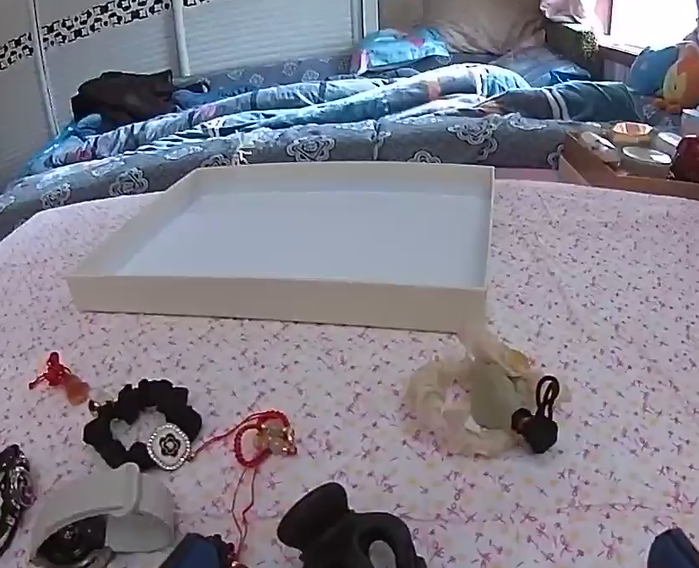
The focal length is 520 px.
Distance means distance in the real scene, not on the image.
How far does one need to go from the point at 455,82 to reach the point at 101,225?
1174mm

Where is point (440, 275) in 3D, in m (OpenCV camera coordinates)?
(0.067, -0.007, 0.384)

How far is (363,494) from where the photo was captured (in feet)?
0.738

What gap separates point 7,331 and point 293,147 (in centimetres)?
59.2

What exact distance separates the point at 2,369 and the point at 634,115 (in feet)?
4.061

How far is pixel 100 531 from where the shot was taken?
20.5 centimetres

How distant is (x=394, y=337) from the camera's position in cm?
32.7

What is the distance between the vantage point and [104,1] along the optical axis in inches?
96.53

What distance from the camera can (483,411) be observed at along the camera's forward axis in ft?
0.775

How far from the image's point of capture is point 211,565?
0.308 ft

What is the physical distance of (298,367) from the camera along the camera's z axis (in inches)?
12.23

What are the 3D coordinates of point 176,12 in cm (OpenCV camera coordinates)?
(-98.8, -152.1, 248.6)

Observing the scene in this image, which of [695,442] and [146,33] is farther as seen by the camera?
[146,33]

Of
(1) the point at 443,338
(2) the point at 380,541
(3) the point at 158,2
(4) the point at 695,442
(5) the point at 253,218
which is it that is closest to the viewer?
(2) the point at 380,541

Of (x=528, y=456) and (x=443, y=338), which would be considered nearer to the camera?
(x=528, y=456)

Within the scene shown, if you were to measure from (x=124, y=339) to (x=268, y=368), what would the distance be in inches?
4.92

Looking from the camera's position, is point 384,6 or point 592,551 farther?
point 384,6

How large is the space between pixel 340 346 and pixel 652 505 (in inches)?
8.00

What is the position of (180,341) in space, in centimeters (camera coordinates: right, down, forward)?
(-11.8, 3.6, 34.7)

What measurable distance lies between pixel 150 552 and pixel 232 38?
111.49 inches

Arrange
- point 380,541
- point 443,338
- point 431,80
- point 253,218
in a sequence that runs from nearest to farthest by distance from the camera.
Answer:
1. point 380,541
2. point 443,338
3. point 253,218
4. point 431,80

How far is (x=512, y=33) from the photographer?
224.6 centimetres

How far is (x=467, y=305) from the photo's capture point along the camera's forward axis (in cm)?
31.6
